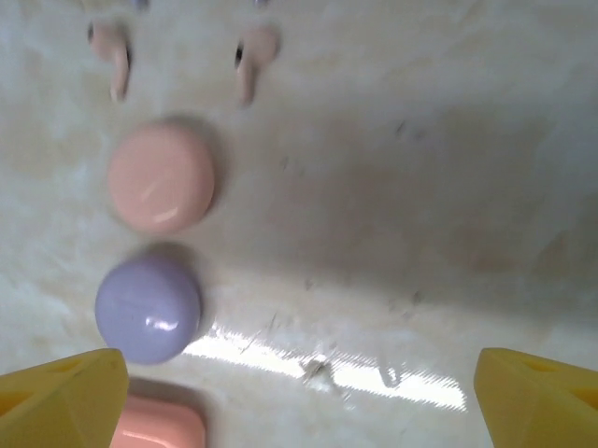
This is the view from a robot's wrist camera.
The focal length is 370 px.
Input: With columns numbered from the right edge, is the column shift that would bring the earbud seen at (106, 39) to the centre positive or negative?
Output: negative
Input: If I flick the earbud seen at (106, 39) sideways toward whichever left-or-right border of the image is farthest, does it go left or right?
Output: right
Input: If this photo were placed immediately to the right of another photo, would the salmon-pink charging case seen at (150, 424) be closer to the join than to this photo's outer edge?
Output: yes
Input: Suppose the salmon-pink charging case seen at (150, 424) gets flicked horizontally so it leaves the picture as soon as possible. Does it go left or right?
Output: left
